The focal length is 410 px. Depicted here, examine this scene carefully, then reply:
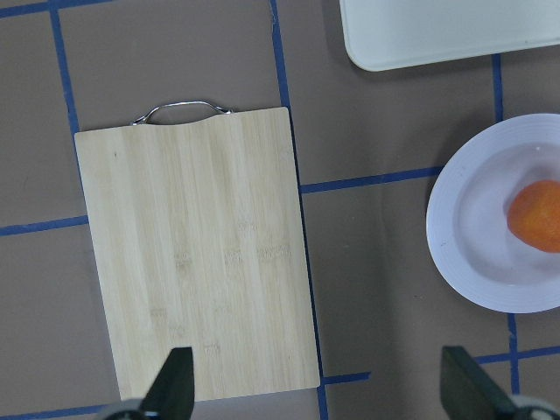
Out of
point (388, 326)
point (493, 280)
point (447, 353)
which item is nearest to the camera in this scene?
point (447, 353)

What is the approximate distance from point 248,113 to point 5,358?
0.426m

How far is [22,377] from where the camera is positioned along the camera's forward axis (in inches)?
19.87

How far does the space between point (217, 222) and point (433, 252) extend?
0.246 m

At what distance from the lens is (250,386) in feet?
1.626

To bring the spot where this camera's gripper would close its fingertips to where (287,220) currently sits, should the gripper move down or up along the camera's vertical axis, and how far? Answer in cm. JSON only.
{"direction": "up", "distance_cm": 4.7}

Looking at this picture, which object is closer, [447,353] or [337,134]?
[447,353]

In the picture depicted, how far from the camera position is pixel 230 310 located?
19.09 inches

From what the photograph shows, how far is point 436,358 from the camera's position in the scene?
0.499 m

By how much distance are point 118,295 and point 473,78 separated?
481 mm

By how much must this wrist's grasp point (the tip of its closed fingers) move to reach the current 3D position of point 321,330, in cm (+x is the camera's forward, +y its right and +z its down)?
(33.4, 3.5, 8.7)

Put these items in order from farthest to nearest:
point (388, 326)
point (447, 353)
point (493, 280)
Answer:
point (388, 326)
point (493, 280)
point (447, 353)

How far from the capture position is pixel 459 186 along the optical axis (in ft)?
1.460

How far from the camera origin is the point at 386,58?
45.1 centimetres

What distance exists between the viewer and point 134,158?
46.4 cm

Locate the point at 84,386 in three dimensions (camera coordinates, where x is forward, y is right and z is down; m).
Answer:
(0.505, -0.247, 0.218)

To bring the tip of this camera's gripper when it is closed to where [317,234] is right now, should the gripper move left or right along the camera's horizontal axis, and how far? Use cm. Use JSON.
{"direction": "right", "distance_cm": 2.9}

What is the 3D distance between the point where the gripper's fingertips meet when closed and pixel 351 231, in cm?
32.8

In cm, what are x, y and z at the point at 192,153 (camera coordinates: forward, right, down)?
(46.4, -10.3, -6.6)

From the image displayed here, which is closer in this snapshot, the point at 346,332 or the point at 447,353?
the point at 447,353

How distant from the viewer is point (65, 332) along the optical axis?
49.7 cm

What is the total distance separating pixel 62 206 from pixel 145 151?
0.120 metres

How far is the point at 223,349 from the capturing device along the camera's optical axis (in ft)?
1.610

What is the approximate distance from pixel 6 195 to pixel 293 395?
0.420 meters

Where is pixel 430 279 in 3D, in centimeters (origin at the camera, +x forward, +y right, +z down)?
(48.7, 17.7, 8.1)

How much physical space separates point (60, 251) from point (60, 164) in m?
0.103
